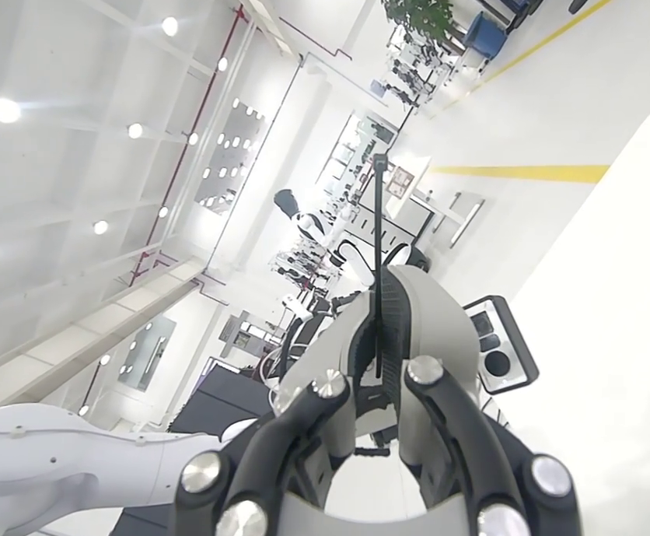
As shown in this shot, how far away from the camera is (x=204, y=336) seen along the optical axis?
706.2 centimetres

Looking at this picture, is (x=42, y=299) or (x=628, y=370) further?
(x=42, y=299)

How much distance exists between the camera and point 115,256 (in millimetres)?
7125

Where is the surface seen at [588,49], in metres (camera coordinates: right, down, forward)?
(1.902, -1.568, 2.305)

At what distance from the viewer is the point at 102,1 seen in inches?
194.28

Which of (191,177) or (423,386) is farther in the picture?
(191,177)

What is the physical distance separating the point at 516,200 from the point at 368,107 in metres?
5.712

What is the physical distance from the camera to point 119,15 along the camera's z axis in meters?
5.161

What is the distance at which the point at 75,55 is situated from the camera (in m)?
4.961

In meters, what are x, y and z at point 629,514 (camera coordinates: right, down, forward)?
(0.306, 0.249, 0.291)

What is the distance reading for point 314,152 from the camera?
7.530 metres

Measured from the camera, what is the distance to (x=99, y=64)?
5.286 metres

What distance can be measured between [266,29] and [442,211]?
633.8cm

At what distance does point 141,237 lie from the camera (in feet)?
24.817

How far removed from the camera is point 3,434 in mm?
428

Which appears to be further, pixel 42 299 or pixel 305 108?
pixel 305 108

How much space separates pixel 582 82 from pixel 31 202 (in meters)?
6.304

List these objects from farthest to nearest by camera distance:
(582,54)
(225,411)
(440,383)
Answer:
(225,411) → (582,54) → (440,383)

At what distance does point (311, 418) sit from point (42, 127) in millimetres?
6185

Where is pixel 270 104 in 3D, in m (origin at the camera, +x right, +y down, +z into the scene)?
(-1.008, -3.310, 7.525)

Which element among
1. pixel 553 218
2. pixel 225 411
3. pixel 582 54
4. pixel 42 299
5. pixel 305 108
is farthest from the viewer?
pixel 305 108

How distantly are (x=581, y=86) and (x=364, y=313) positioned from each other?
9.683 ft

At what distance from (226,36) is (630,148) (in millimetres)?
8363
